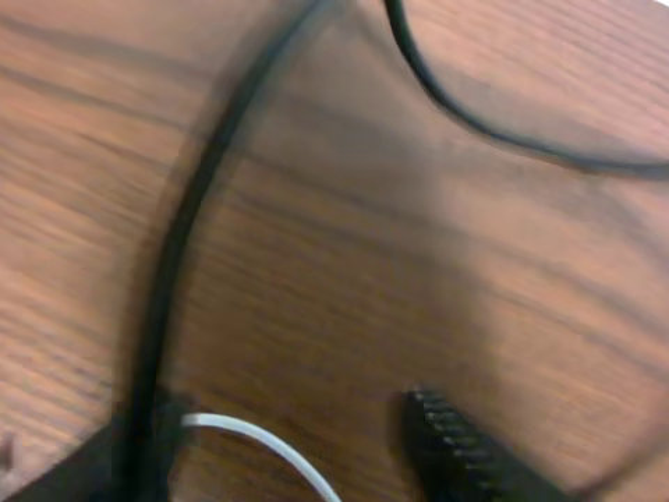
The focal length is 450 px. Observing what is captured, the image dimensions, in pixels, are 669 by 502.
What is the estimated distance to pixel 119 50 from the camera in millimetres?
150

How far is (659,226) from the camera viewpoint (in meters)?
0.176

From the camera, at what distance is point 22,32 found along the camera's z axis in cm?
14.4

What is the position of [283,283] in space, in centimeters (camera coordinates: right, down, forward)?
(-1.6, 1.0, 14.1)

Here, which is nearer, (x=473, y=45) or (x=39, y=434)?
(x=39, y=434)

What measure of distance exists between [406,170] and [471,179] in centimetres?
2.4

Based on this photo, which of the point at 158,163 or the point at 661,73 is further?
the point at 661,73

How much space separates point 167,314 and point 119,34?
0.330 ft

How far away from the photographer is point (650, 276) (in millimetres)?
170

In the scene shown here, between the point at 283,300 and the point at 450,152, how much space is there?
81 millimetres

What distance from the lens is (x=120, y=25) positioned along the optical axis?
15.3 cm

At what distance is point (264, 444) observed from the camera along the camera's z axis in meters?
0.127

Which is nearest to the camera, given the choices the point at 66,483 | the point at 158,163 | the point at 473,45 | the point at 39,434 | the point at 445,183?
the point at 66,483

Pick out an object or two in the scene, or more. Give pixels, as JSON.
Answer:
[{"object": "white cable", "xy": [265, 437]}, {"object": "blurred black cable", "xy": [179, 251]}]

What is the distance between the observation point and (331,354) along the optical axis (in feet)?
0.452

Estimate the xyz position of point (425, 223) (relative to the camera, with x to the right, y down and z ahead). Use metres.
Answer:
(0.030, -0.009, 0.157)

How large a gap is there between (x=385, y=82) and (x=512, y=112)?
1.98 inches

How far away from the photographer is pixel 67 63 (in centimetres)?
14.5
